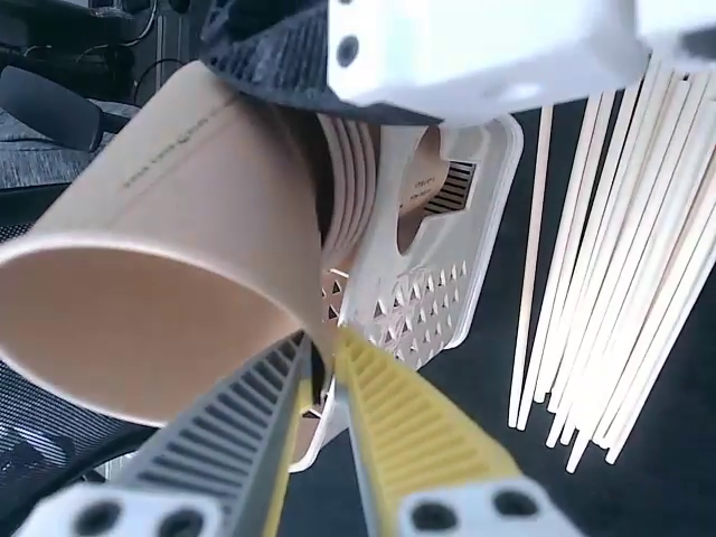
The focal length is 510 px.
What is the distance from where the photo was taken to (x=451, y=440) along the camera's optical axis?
117 mm

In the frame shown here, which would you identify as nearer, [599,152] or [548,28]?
[548,28]

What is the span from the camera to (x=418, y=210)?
21.2 cm

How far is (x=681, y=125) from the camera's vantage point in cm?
23.6

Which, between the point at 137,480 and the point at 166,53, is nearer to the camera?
the point at 137,480

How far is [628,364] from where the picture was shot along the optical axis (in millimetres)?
260

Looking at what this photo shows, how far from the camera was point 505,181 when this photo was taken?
28.0 centimetres

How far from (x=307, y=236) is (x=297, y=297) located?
24mm

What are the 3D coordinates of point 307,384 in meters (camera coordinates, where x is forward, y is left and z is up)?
(0.150, 0.011, -0.036)

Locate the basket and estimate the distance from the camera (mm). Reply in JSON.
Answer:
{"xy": [436, 291], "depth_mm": 250}

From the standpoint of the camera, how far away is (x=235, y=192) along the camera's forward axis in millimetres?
143

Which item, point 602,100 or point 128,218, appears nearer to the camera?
point 128,218

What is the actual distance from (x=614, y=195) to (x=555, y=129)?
0.151ft

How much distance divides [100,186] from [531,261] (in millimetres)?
225

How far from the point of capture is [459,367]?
12.41 inches

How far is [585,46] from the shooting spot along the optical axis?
7.4 cm

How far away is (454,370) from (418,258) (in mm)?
128

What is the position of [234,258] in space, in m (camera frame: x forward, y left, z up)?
(0.132, 0.029, 0.001)
